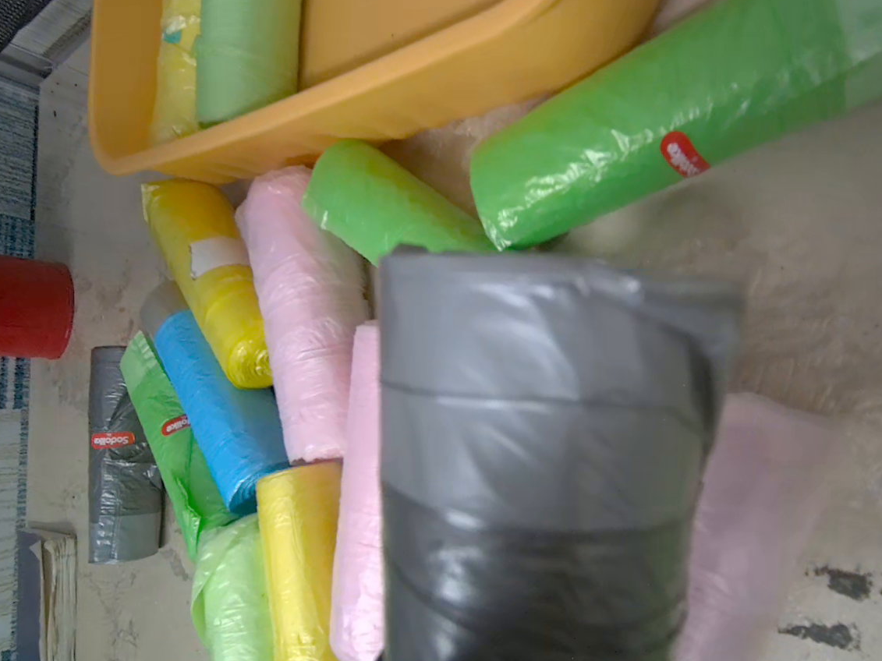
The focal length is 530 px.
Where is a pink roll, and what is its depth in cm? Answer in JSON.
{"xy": [306, 269], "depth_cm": 26.0}
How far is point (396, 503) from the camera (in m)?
0.077
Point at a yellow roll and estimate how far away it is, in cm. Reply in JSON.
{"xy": [187, 210], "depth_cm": 31.9}
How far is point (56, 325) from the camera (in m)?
0.503
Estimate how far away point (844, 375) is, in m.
0.170
